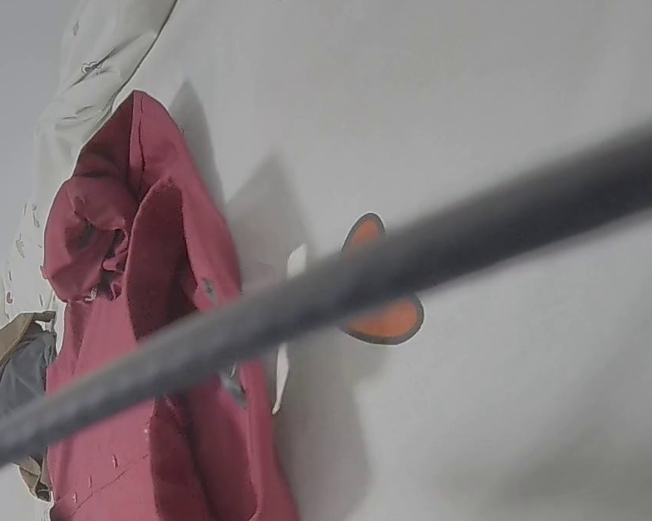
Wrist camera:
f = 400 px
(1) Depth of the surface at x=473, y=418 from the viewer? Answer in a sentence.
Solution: The surface at x=473, y=418 appears at a camera distance of 3.8 inches.
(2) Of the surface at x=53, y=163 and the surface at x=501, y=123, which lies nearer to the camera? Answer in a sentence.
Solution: Of the surface at x=53, y=163 and the surface at x=501, y=123, the lower depth value goes to the surface at x=501, y=123.
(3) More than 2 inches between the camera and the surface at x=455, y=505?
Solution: Yep
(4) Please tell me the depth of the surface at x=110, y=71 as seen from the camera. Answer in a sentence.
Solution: From the lens, the surface at x=110, y=71 is about 17.3 inches away.
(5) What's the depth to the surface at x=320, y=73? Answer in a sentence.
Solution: From the viewpoint of this photo, the surface at x=320, y=73 is 6.7 inches away.
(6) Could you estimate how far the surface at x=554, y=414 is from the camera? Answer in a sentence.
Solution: The camera sees the surface at x=554, y=414 at a depth of 3.3 inches.
